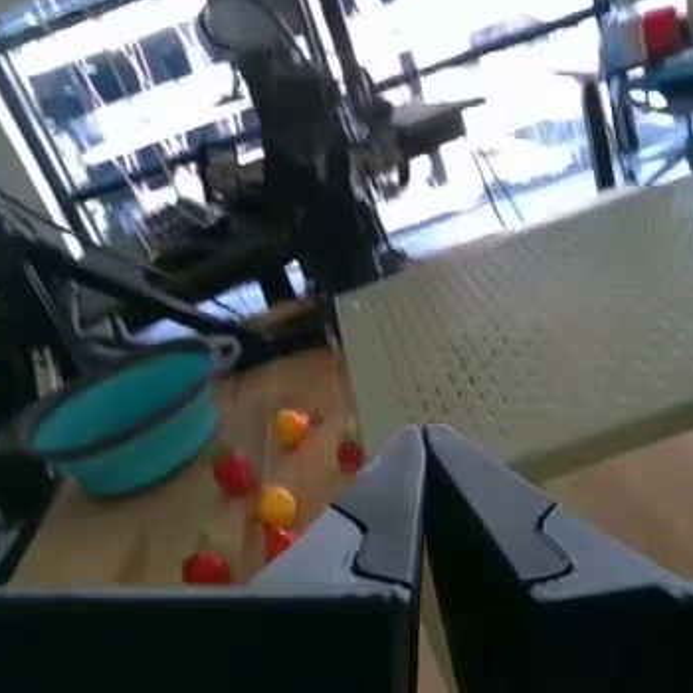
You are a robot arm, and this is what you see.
<question>What's the distance between the gripper's fingertips and the yellow fruit seen at [280, 505]? Report lengths in centimetres.</question>
<answer>38.9 cm.</answer>
